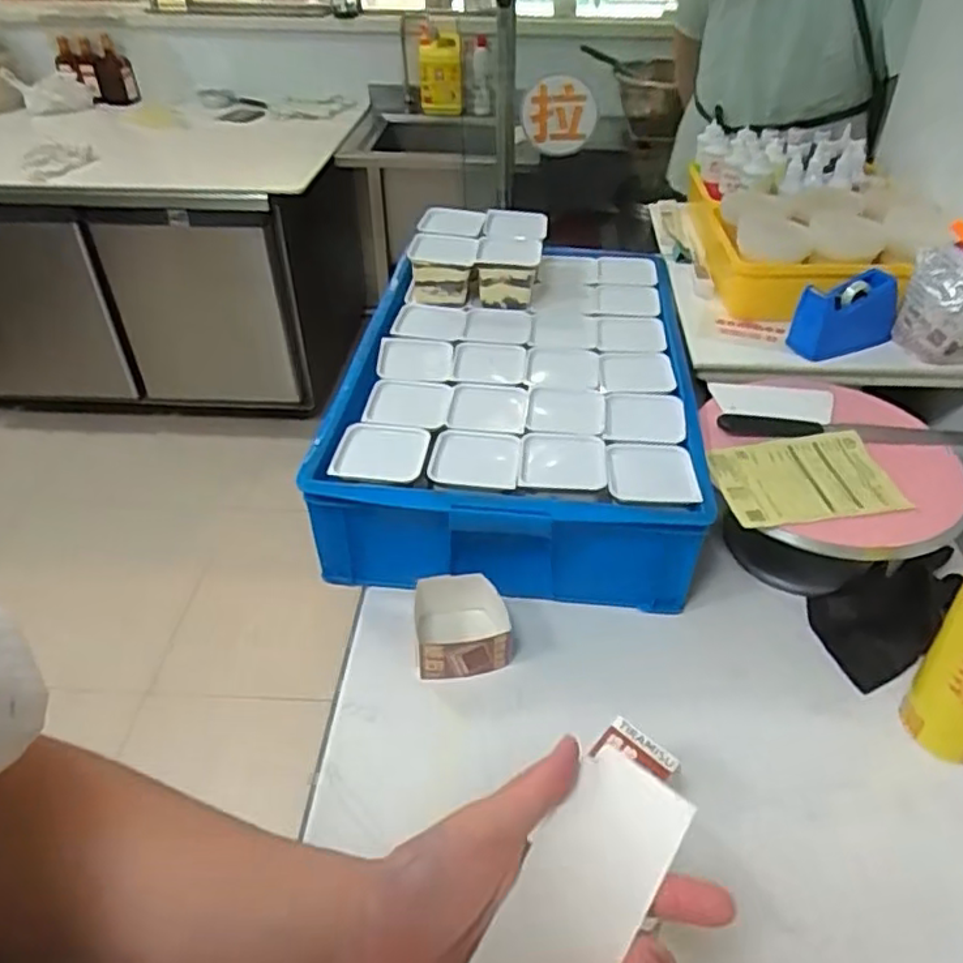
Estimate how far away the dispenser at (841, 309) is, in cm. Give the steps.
Opposite edges: (786, 333), (897, 301)
Physical size ≈ 15.5 cm
Size in the image = sqrt((897 - 786)^2 + (333 - 301)^2) = 116 px
Focal length ≈ 750 px
Depth = focal length * physical size / size in the image = 750 * 15.5 / 116 = 100.2 cm
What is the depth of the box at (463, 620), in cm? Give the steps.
Opposite edges: (463, 574), (463, 678)
Physical size ≈ 11.0 cm
Size in the image = 678 - 574 = 104 px
Depth = focal length * physical size / size in the image = 750 * 11.0 / 104 = 79.3 cm
